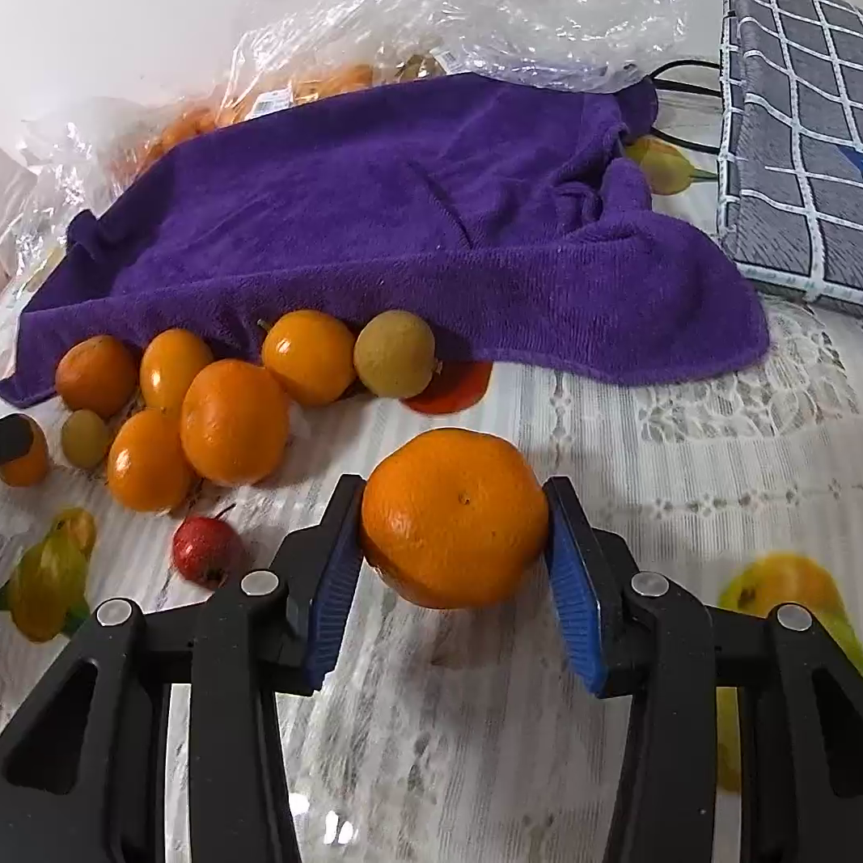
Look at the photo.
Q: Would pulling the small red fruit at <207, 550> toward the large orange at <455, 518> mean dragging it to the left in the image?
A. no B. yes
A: A.
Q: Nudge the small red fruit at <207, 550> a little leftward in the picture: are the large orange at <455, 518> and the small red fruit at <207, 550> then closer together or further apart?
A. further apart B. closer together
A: A.
